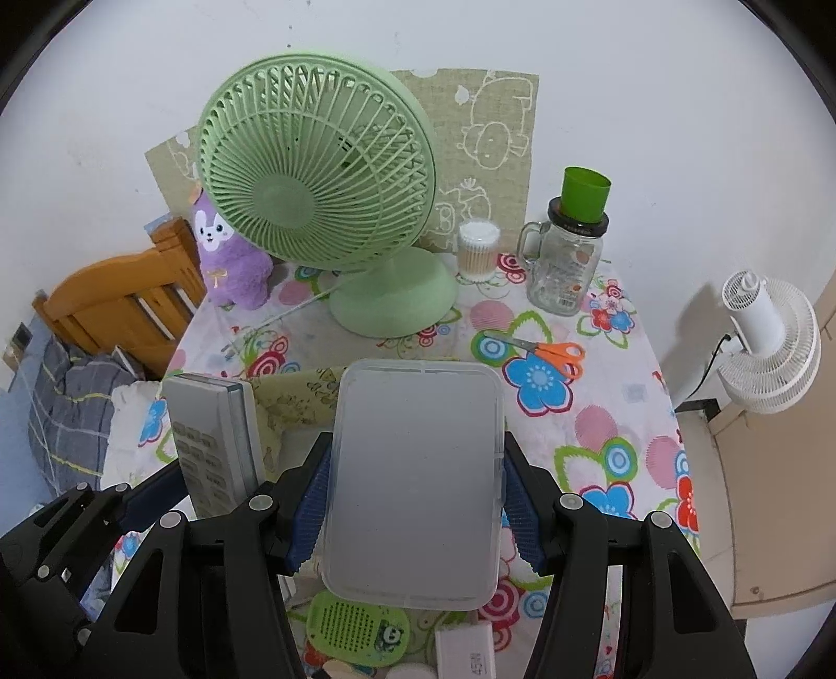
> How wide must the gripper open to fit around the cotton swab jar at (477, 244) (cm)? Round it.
About 5cm
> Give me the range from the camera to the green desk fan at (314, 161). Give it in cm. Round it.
About 17cm
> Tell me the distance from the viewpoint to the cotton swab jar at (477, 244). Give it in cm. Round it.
About 39cm
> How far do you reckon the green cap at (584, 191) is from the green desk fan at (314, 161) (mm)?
About 253mm
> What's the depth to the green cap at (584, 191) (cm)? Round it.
About 26cm
